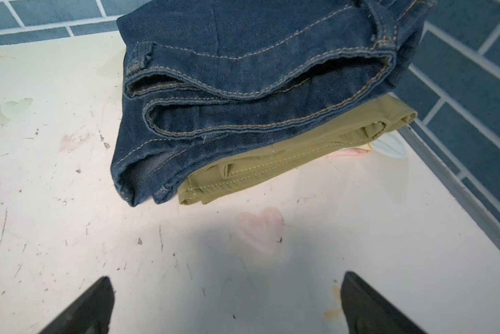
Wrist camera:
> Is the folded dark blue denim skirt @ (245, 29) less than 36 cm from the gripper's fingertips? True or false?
true
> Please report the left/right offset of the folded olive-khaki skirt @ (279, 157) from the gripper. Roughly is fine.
From here, 5 cm to the right.
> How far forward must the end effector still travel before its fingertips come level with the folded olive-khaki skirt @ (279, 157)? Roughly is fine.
Looks like 10 cm.
